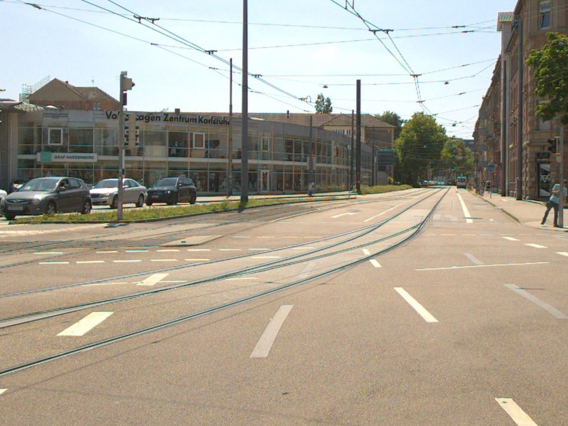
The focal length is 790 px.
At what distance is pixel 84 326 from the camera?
830 centimetres

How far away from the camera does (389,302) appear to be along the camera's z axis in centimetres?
970

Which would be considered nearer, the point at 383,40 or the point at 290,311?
the point at 290,311

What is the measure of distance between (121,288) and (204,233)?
1067 cm

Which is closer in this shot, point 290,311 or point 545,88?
point 290,311

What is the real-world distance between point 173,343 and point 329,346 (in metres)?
1.46

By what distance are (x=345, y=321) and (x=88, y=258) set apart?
8.23 m

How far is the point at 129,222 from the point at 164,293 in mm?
15442

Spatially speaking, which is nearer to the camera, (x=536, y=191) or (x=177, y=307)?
(x=177, y=307)

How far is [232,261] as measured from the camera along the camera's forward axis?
14.9 m

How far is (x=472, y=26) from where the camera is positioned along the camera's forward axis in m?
22.0

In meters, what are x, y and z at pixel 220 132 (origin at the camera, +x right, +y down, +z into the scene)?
(-6.33, -7.57, 77.29)

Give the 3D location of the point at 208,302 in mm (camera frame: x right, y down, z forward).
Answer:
(-939, 1057, 9837)

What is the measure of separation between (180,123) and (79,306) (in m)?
64.1

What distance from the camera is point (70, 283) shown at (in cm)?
1162

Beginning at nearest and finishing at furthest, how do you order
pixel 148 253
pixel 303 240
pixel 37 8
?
pixel 148 253 < pixel 303 240 < pixel 37 8

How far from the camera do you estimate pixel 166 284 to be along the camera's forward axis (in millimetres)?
11632

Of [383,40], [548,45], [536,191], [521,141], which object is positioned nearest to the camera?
[383,40]

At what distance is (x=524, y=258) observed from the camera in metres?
15.4

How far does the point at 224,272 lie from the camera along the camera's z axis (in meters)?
13.4

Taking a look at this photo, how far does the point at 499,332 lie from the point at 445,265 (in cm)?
664

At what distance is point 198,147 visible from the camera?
257 feet

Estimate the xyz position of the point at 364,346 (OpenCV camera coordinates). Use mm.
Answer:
(727, 1134, 7075)
